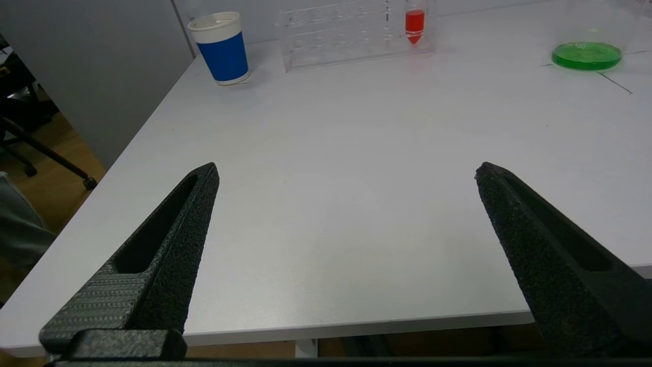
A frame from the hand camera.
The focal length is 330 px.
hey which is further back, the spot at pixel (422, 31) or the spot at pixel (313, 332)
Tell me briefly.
The spot at pixel (422, 31), I'd say.
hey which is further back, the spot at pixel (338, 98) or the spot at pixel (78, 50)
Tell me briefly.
The spot at pixel (78, 50), I'd say.
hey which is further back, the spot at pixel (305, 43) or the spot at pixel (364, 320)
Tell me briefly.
The spot at pixel (305, 43), I'd say.
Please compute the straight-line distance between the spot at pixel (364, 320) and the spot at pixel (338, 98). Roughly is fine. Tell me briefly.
Close to 305 mm.
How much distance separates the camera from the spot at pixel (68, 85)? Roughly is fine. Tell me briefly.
Maybe 813 mm.
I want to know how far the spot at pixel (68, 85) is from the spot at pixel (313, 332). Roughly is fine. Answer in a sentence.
My estimate is 929 mm.
